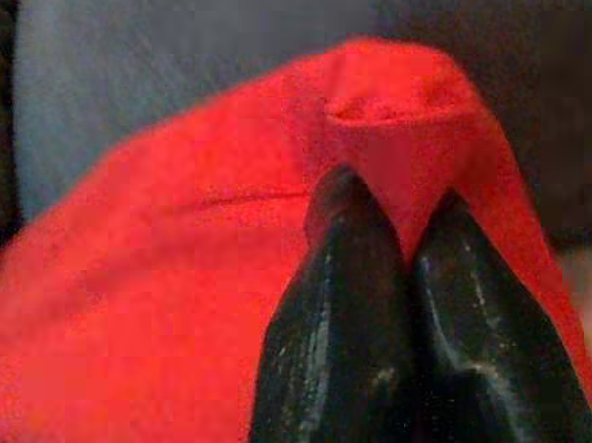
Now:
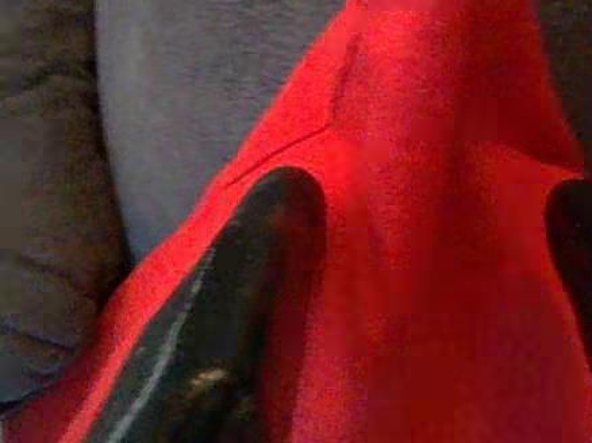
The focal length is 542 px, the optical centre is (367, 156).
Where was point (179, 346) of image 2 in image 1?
on the gripper
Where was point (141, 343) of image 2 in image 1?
on the gripper
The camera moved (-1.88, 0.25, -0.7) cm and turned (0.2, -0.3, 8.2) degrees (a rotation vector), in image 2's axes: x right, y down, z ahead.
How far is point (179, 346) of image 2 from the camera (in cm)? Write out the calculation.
In image 1: it moves with the camera, so can't triangulate
Depth by eye ≈ 6.1 cm
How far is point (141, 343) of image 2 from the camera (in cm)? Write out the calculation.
In image 1: it moves with the camera, so can't triangulate
Depth by eye ≈ 6.3 cm
